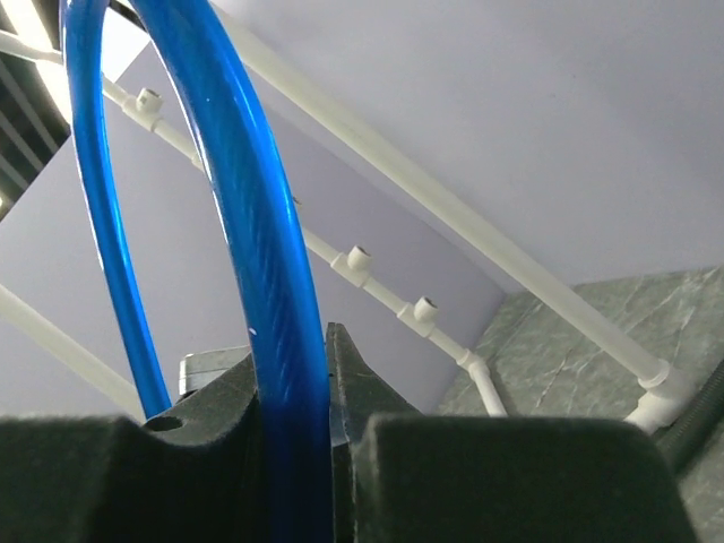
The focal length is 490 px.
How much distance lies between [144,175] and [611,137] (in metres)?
0.762

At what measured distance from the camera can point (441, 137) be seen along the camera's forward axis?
732mm

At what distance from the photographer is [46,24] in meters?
2.126

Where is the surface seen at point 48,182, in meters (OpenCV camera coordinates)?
(-0.584, -0.165, 0.868)

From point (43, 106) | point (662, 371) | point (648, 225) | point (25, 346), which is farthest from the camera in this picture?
point (43, 106)

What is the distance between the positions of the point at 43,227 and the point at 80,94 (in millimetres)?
880

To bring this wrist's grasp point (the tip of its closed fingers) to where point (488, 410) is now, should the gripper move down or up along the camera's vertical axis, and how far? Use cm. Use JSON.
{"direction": "down", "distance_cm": 19.0}

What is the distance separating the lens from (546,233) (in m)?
0.764

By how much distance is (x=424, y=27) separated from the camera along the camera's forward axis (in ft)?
1.877

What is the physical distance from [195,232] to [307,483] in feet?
2.868

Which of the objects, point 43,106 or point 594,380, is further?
point 43,106

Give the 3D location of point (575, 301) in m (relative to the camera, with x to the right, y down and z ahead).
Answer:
(0.199, 0.028, 0.475)

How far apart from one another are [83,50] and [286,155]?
855 mm

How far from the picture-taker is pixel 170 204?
895mm

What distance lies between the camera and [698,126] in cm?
46.7

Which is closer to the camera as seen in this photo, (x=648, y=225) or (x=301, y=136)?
(x=648, y=225)

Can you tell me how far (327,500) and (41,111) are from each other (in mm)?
3297

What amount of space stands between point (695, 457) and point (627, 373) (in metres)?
0.148

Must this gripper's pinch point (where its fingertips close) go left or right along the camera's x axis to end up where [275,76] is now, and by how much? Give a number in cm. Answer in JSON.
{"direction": "left", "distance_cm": 6.3}

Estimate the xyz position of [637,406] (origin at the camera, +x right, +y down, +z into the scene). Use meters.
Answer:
(0.300, 0.148, 0.554)

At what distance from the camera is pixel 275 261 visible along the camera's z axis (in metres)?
0.082

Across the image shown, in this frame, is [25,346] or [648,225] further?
[25,346]

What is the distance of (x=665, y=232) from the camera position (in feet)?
1.993

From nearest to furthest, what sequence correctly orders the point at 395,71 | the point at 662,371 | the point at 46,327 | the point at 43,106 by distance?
the point at 662,371 < the point at 46,327 < the point at 395,71 < the point at 43,106

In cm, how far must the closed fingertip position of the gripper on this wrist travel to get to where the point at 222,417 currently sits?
7.5

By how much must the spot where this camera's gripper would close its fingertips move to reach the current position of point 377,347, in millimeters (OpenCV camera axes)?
(44, 130, 812)

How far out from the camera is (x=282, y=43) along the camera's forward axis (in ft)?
2.568
